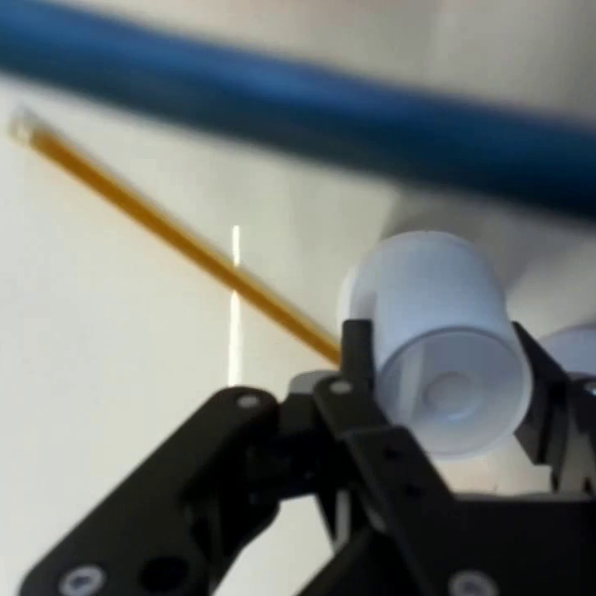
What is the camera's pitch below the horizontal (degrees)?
approximately 60 deg
